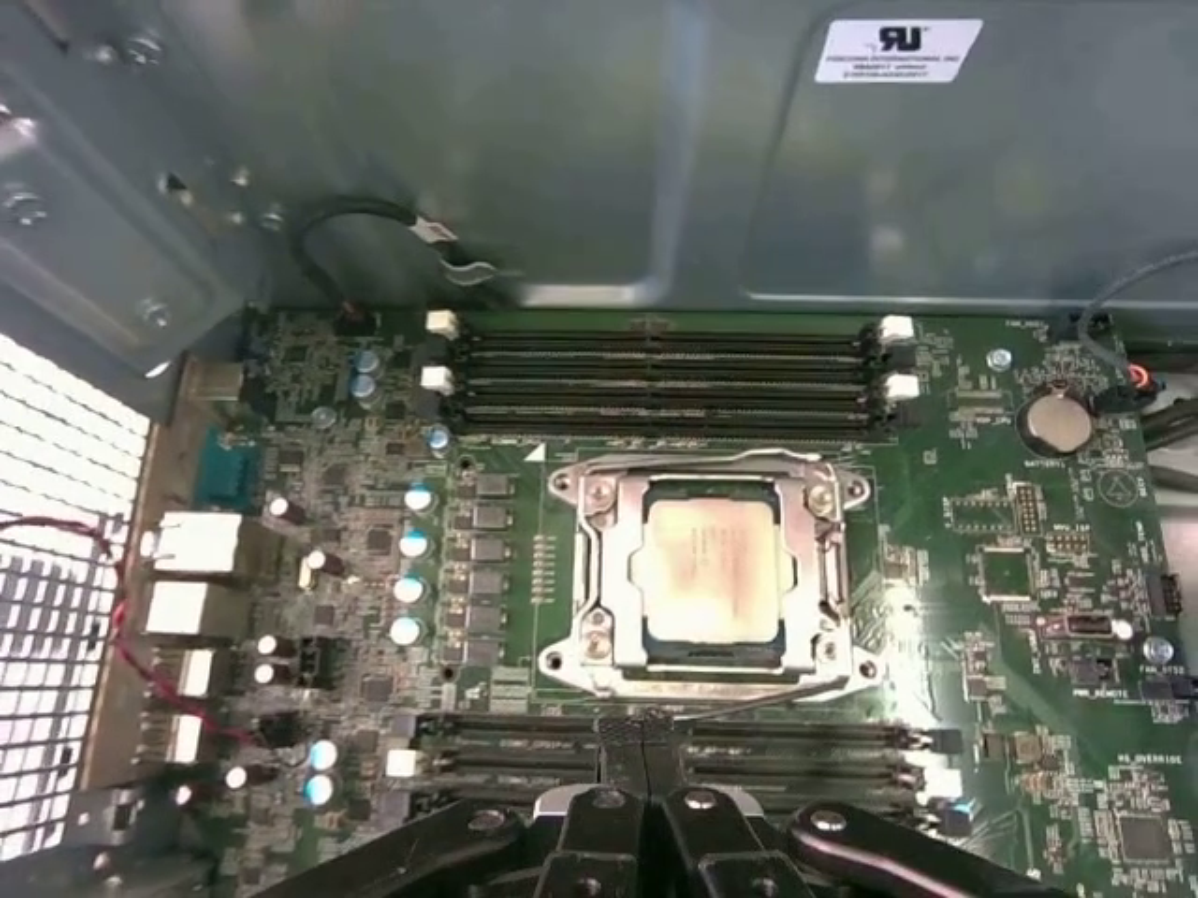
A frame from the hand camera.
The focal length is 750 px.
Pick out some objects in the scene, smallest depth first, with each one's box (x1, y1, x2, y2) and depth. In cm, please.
- black memory slot: [752, 788, 919, 823], 20.7 cm
- red wire: [0, 516, 260, 745], 21.0 cm
- black memory slot: [412, 782, 545, 808], 21.1 cm
- black memory slot: [689, 758, 921, 784], 21.2 cm
- black memory slot: [436, 746, 595, 776], 21.4 cm
- black memory slot: [419, 713, 921, 750], 21.5 cm
- black cable: [1078, 249, 1198, 380], 22.3 cm
- black cable: [286, 195, 494, 320], 23.4 cm
- green motherboard: [206, 311, 1198, 896], 23.7 cm
- black memory slot: [451, 410, 887, 442], 24.2 cm
- black memory slot: [459, 355, 869, 384], 24.8 cm
- black memory slot: [459, 329, 870, 357], 25.1 cm
- black cable: [1146, 419, 1198, 451], 25.2 cm
- black cable: [1149, 466, 1198, 494], 25.2 cm
- black cable: [1140, 398, 1198, 436], 25.3 cm
- black cable: [1125, 342, 1198, 374], 26.3 cm

